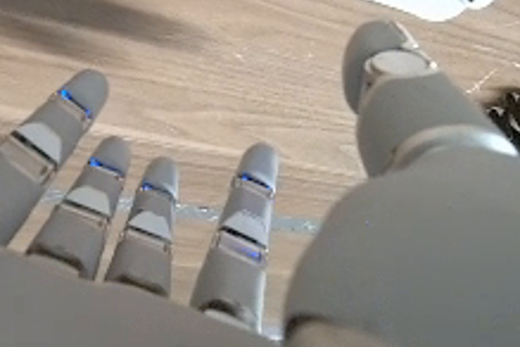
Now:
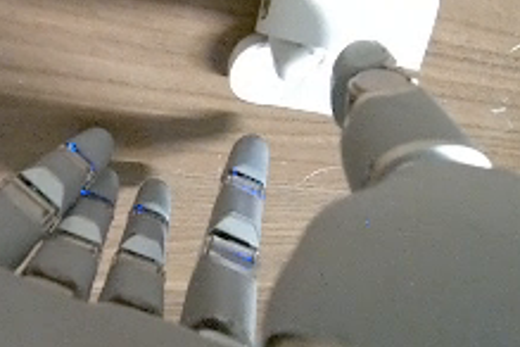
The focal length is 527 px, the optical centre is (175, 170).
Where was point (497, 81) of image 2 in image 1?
out of view
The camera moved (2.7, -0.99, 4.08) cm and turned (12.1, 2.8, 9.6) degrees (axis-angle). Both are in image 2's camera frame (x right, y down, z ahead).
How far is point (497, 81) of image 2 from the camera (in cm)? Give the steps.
Match in image 1: out of view, so can't triangulate
Depth ~ 18.7 cm
